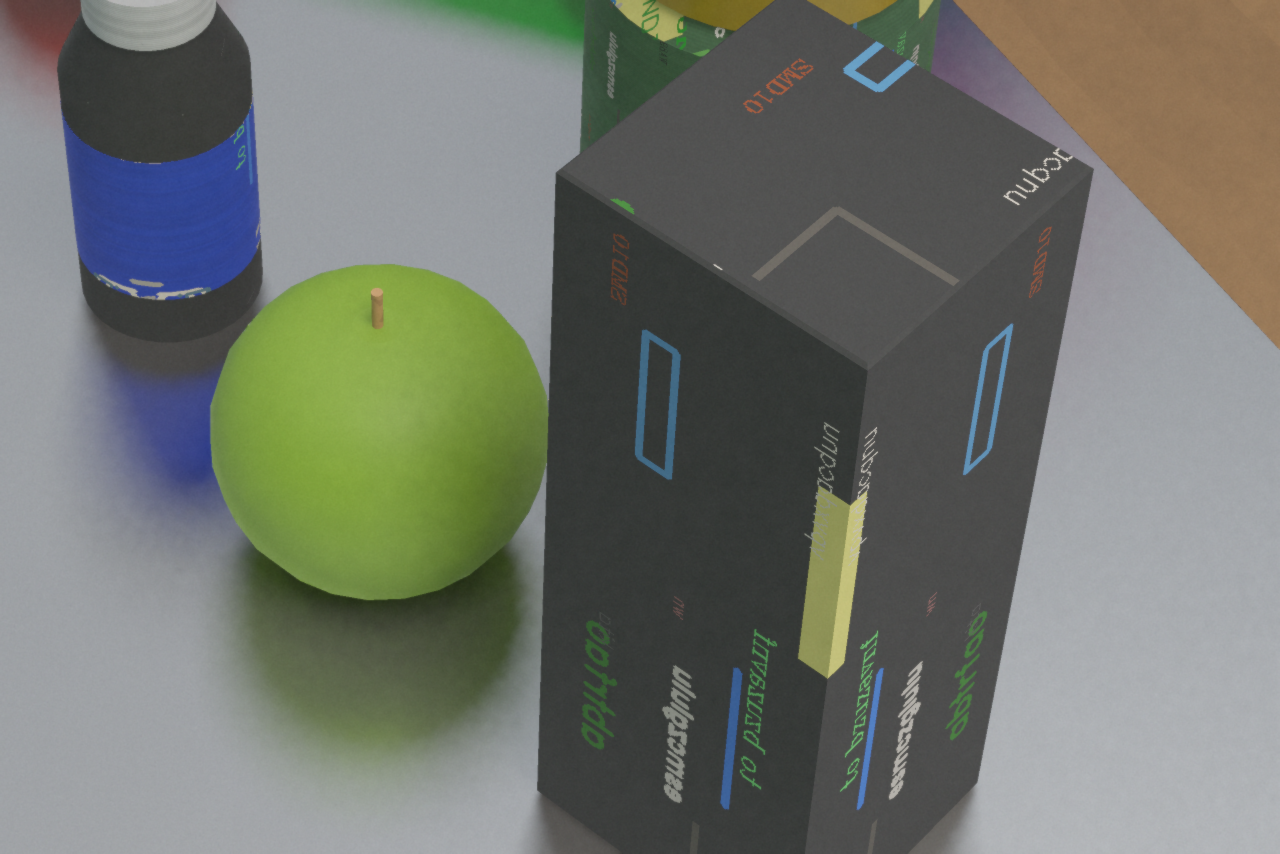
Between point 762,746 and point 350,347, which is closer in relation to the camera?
point 762,746

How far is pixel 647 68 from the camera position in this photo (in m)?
0.800

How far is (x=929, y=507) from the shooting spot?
656 mm

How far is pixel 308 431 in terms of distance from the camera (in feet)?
2.467

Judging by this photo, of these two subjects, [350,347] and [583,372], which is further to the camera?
[350,347]

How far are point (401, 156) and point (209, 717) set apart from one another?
179mm

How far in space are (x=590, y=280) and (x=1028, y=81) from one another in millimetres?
310

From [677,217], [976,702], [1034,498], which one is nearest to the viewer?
[677,217]

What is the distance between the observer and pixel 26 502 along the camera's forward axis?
814 millimetres

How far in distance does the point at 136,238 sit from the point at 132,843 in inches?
5.87

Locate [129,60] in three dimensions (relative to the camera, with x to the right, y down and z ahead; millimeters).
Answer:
(-113, -81, 789)

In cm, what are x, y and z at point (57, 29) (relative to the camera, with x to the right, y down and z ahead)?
(-15.1, -10.3, 91.9)

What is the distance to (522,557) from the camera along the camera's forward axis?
0.809 metres

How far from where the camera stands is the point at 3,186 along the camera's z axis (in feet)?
2.889

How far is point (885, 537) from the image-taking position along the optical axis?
25.43 inches

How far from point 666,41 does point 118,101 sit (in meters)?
0.123

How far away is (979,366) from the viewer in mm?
638
